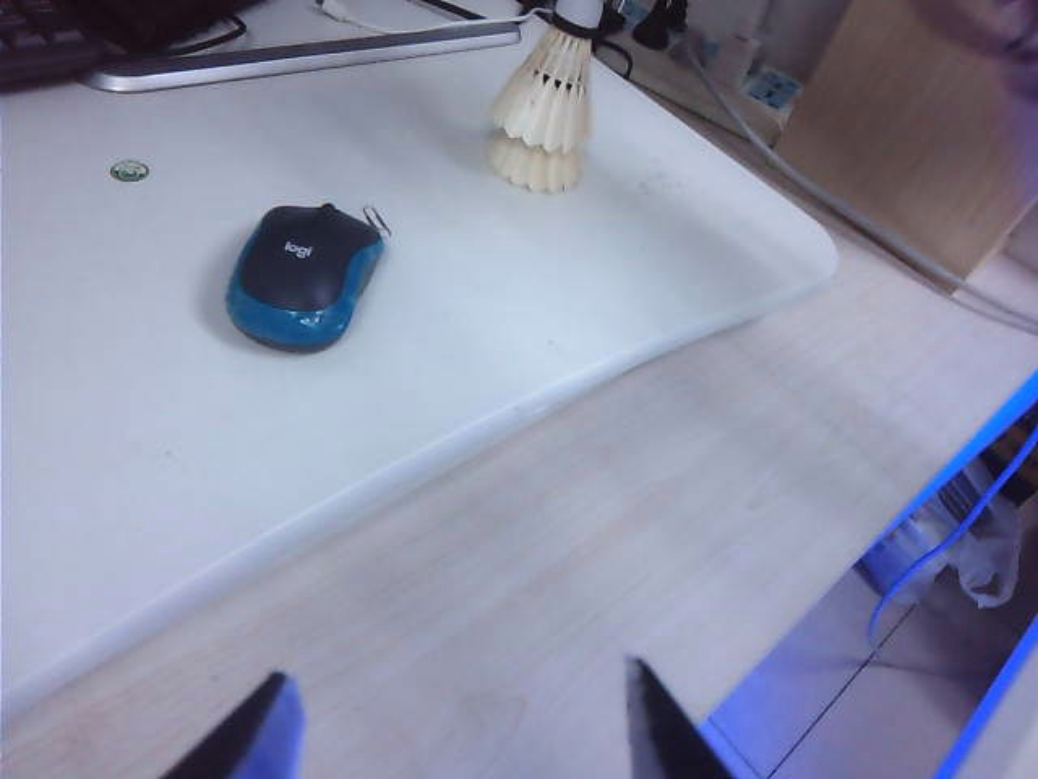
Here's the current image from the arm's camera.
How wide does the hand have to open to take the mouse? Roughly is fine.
around 54 mm
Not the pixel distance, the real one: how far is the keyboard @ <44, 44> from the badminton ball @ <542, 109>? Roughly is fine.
around 275 mm
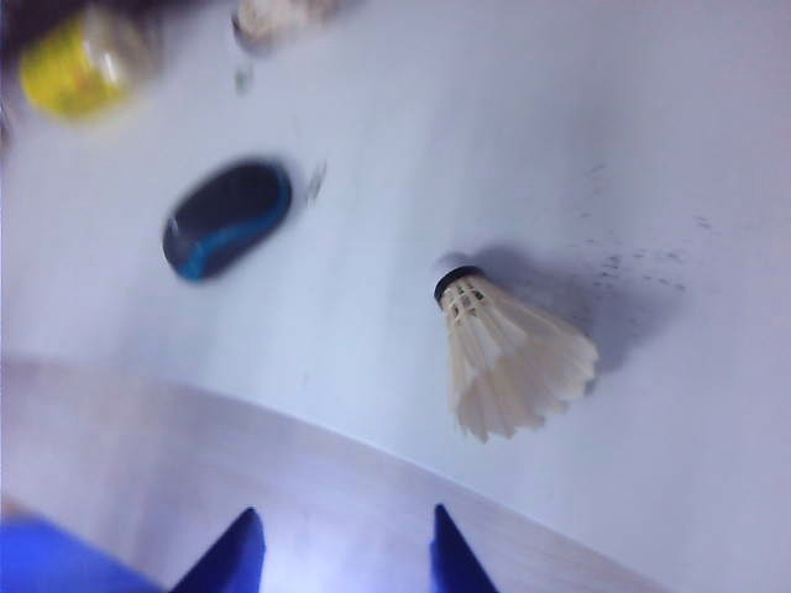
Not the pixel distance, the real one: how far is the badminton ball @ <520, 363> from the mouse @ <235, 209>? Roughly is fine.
around 202 mm
